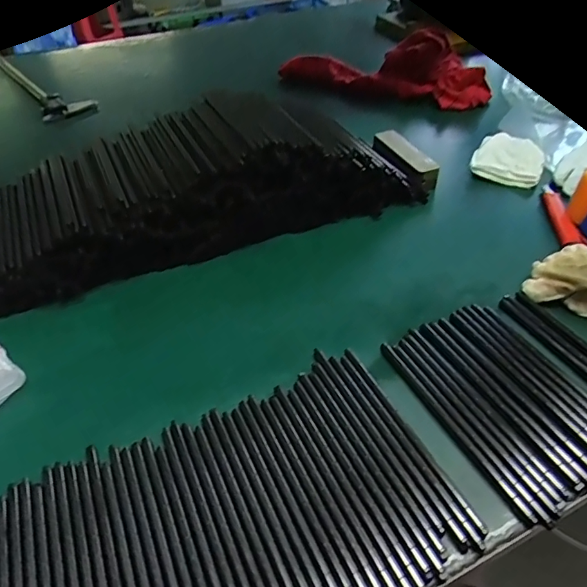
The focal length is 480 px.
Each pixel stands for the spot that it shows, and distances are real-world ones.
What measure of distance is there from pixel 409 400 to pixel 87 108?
790 mm

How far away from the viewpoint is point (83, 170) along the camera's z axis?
0.564 m

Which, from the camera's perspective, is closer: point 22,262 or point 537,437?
point 537,437

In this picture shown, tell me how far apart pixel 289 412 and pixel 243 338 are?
88 mm

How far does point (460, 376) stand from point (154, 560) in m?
0.268

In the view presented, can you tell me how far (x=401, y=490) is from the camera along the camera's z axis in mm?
335

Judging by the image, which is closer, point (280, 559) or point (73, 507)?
point (280, 559)

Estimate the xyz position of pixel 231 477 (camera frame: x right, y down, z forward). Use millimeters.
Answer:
(-45, 132, 347)

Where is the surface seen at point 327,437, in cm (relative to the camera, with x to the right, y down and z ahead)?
(2.6, 11.0, 36.7)

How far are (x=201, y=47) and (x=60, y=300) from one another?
1.108 metres

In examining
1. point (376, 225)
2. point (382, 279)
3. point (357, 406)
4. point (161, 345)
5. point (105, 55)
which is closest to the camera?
point (357, 406)

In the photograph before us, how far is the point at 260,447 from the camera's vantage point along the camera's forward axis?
0.364 m

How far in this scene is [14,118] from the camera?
87.9 centimetres

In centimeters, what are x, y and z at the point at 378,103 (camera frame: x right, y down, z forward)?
(15.3, -34.0, 86.4)

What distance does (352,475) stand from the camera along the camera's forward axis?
34.3 centimetres

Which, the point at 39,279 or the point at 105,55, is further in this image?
the point at 105,55

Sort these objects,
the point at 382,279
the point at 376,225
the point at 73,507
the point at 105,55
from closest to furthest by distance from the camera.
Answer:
the point at 73,507 < the point at 382,279 < the point at 376,225 < the point at 105,55

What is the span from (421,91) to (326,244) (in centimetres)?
45.1

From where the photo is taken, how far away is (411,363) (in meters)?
0.420

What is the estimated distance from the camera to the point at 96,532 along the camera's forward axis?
0.321m

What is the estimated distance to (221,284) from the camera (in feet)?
1.654

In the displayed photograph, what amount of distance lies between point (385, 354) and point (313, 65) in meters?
0.715

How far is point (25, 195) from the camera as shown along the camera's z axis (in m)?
0.561
